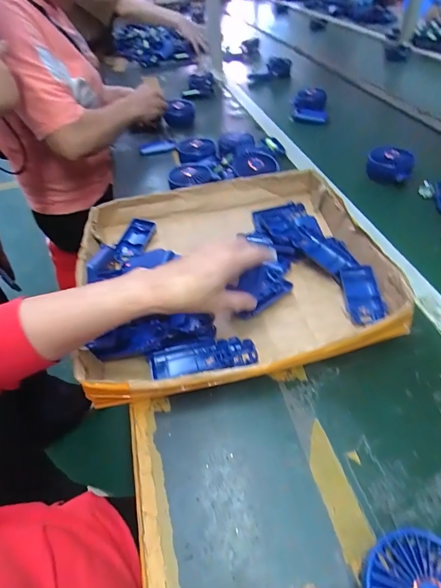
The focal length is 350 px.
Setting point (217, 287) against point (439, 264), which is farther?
point (439, 264)

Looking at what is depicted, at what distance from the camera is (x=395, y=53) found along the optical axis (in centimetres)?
121.8

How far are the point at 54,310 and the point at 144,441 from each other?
16.9 centimetres

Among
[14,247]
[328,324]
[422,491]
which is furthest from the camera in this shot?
[14,247]

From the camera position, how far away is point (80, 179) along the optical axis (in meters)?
0.875

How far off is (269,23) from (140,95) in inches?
79.96

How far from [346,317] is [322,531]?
0.247m

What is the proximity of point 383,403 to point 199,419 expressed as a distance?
208 mm

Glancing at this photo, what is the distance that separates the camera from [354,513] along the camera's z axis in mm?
318

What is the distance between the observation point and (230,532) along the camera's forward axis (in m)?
0.314

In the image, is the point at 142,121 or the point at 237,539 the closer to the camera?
the point at 237,539

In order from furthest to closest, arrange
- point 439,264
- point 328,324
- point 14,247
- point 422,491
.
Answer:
1. point 14,247
2. point 439,264
3. point 328,324
4. point 422,491

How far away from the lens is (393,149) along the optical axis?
67.7 cm

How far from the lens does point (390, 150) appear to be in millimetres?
679

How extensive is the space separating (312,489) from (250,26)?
2.844 meters

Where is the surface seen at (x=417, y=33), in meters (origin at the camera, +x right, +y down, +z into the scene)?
(0.723, -0.953, 1.261)

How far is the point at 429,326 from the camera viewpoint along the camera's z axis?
1.443 feet

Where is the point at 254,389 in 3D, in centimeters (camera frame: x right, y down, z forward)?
(4.0, 11.1, 40.6)

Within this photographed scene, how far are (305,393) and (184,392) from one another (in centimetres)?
14.1

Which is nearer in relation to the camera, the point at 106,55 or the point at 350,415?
the point at 350,415

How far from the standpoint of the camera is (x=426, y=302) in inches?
18.41

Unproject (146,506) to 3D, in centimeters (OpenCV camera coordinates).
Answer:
(-7.1, 20.4, 33.5)

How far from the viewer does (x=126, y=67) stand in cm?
132.3
